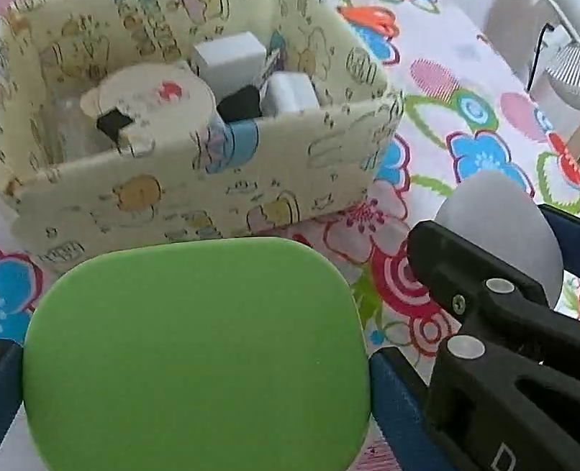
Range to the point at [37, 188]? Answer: roughly 149 mm
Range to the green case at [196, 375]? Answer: roughly 102 mm
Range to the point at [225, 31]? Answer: roughly 291 mm
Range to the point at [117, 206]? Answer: roughly 182 mm
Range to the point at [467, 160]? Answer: roughly 329 mm
